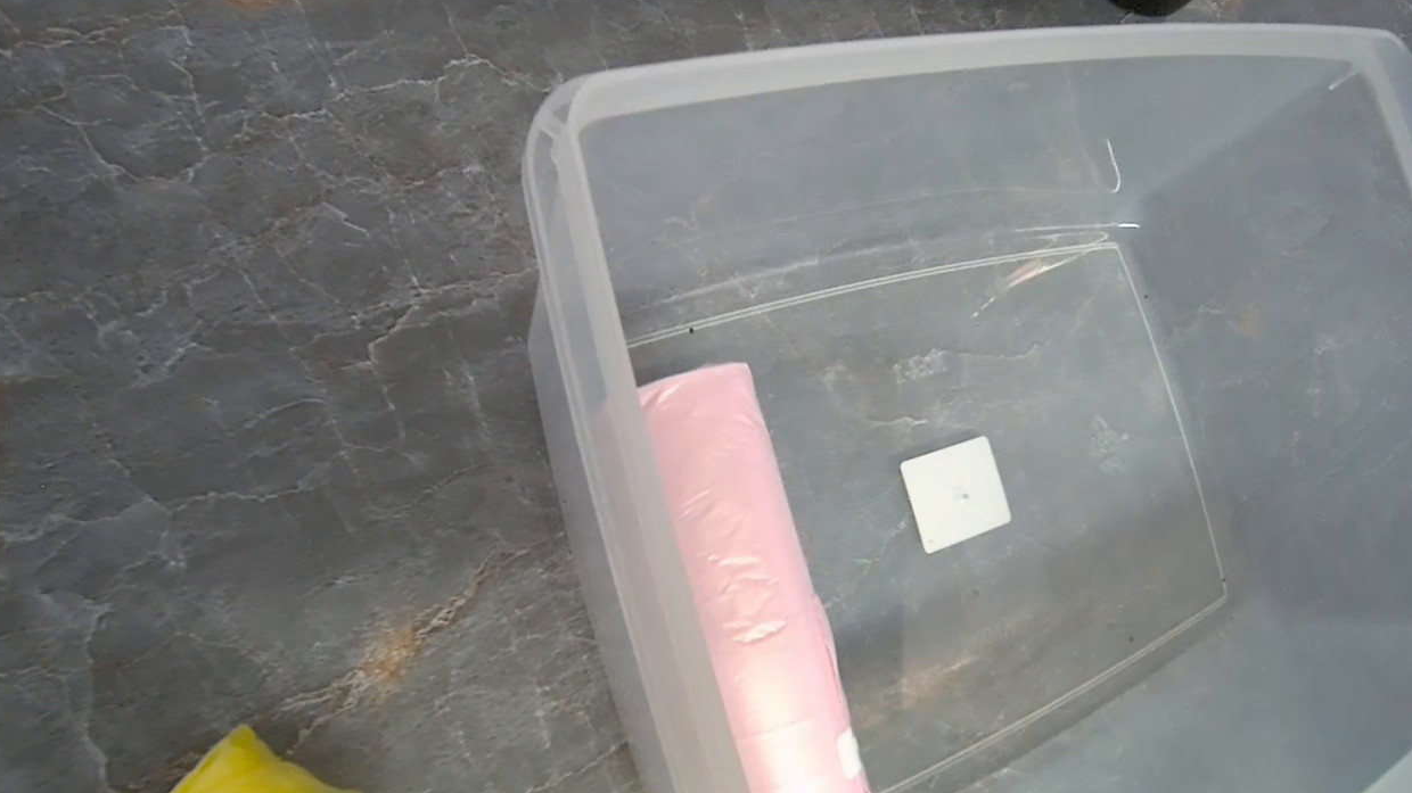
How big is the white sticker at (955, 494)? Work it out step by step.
Actual span ≈ 3.1 cm
Endpoints: (941, 450), (970, 537)
Span in the image = √((970 − 941)² + (537 − 450)²) = 92 px
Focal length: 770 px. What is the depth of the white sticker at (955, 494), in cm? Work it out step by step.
Depth = focal length × actual span ÷ span in the image = 770 × 3.1 ÷ 92 = 25.9 cm
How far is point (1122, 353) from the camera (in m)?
0.312
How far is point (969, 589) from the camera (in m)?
0.267
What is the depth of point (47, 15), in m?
0.186
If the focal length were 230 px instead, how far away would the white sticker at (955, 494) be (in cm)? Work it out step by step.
Depth = focal length × actual span ÷ span in the image = 230 × 3.1 ÷ 92 = 7.8 cm
